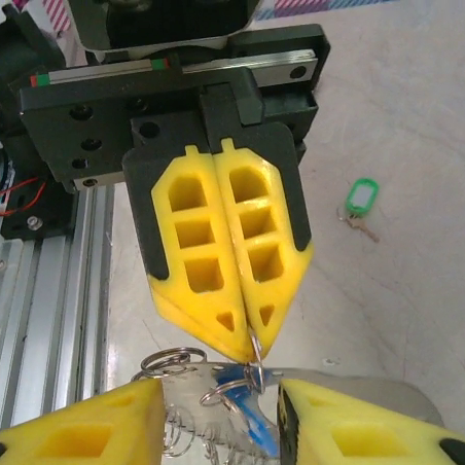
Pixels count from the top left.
How far is the mint green key at pixel (x=361, y=197) displaced sideways from the gripper fingers in m? right 0.132 m
How far should the end effector advance along its axis to be level with the mint green key at pixel (x=361, y=197) in m? about 0.285 m
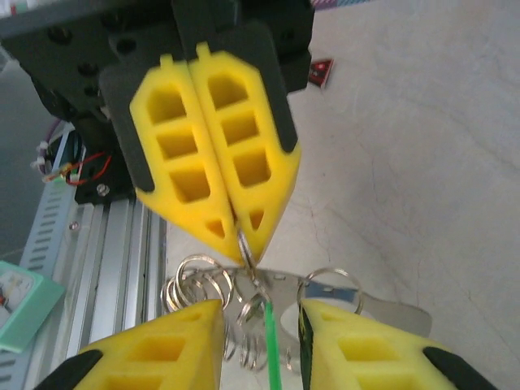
How far is the flat metal tag at pixel (x=391, y=314) displaced sideways from the gripper fingers in m? right 0.108 m
How far should the end effector advance along its axis to be level with the flat metal tag at pixel (x=391, y=314) in m? about 0.122 m
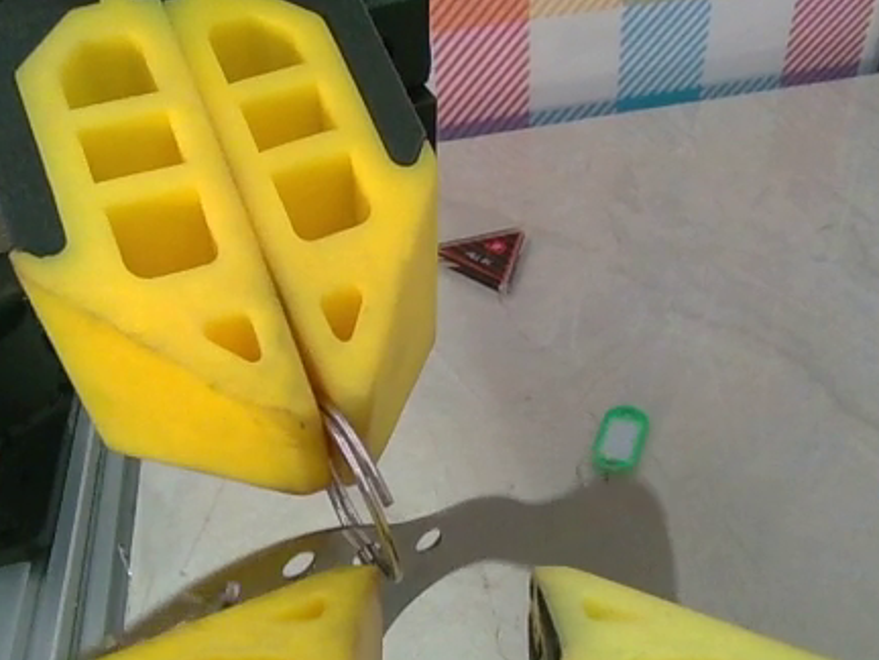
How far is the mint green key at pixel (x=617, y=441) displaced sideways from the gripper fingers in m? right 0.081 m
How far should the end effector advance along its axis to be level with the mint green key at pixel (x=617, y=441) in m? about 0.253 m
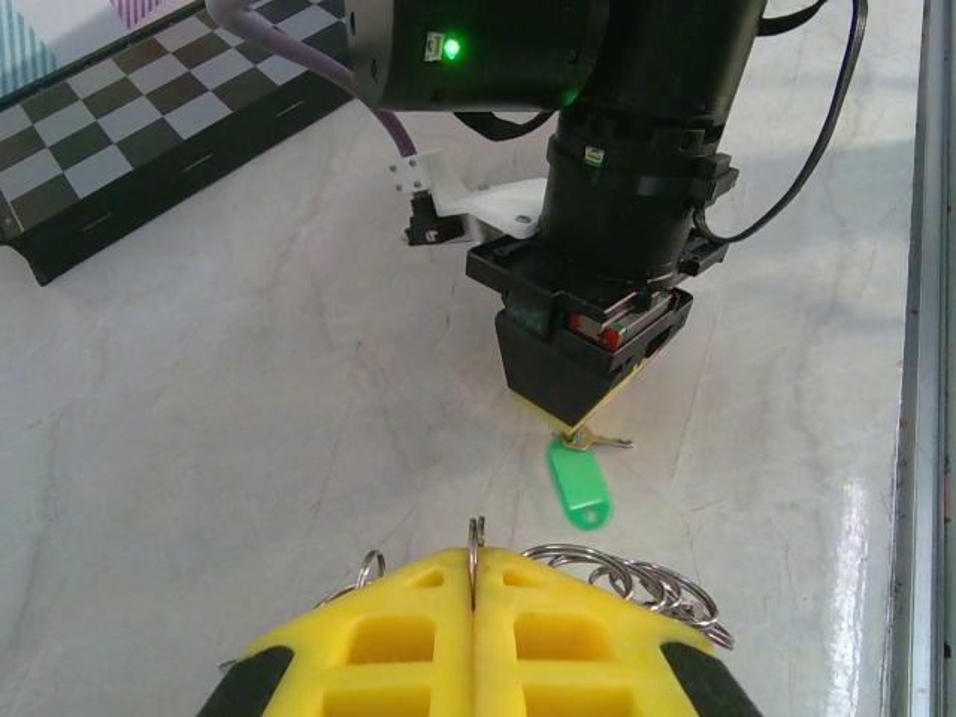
How far is the mint-green key at pixel (x=578, y=487) displaced sideways from the gripper fingers in m? right 0.051 m
How far should the end effector advance along its axis to be level with the mint-green key at pixel (x=578, y=487) in m? about 0.156 m
